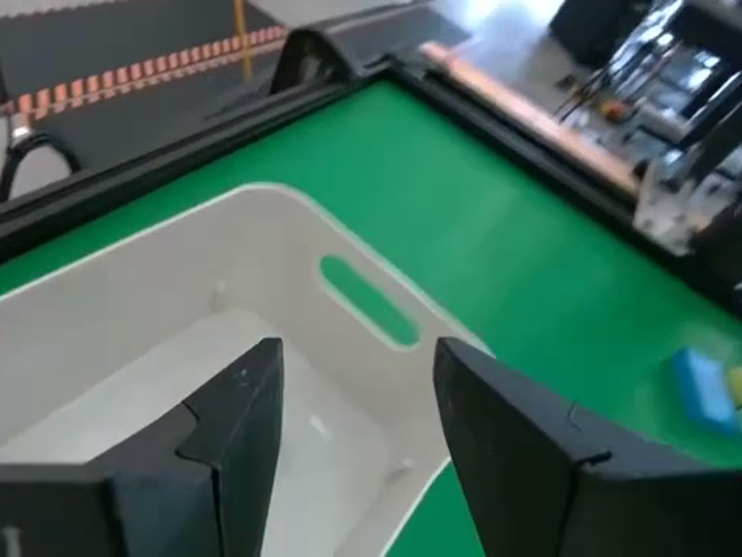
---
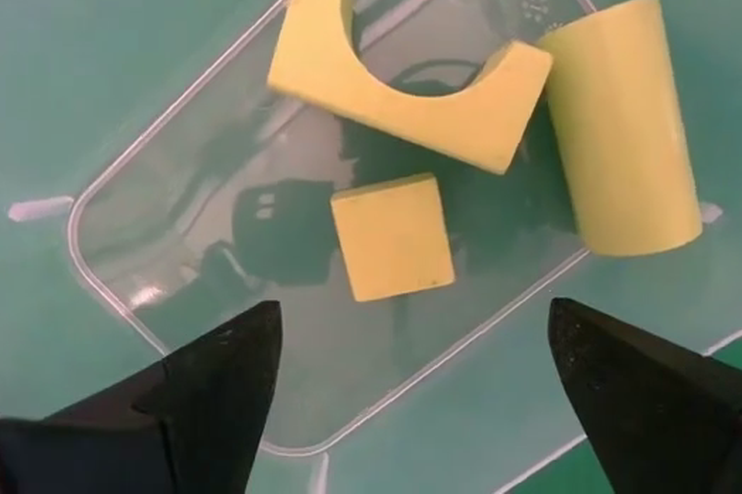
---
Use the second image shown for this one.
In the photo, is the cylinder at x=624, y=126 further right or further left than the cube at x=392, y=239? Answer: Right.
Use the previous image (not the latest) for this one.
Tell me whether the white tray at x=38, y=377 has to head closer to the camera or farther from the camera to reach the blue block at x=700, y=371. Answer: Farther.
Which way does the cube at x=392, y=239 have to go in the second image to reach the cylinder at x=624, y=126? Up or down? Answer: Up.
